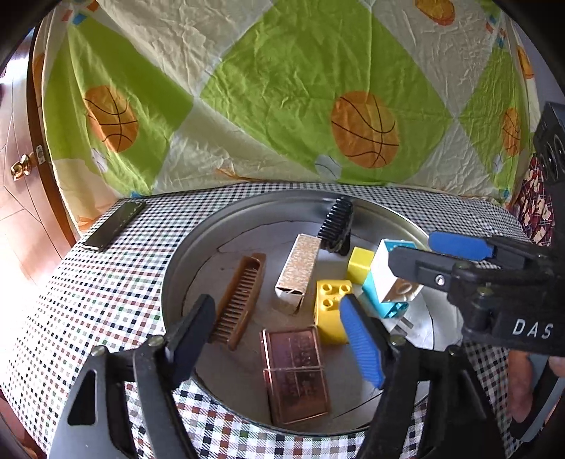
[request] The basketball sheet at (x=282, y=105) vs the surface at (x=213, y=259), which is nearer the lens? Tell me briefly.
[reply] Going with the surface at (x=213, y=259).
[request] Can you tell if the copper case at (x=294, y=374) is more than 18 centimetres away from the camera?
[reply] no
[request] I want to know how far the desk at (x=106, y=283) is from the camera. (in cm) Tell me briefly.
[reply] 23 centimetres or so.
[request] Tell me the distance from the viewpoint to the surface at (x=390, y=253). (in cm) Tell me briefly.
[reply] Approximately 12 centimetres.
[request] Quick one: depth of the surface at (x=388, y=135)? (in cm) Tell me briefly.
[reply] Close to 36 centimetres.
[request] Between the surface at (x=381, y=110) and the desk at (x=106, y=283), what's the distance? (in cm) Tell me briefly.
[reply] Roughly 55 centimetres.
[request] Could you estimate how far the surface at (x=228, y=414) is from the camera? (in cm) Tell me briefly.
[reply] The surface at (x=228, y=414) sits about 13 centimetres away.
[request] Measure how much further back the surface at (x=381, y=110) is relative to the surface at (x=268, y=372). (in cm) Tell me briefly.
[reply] It's 20 centimetres farther away.
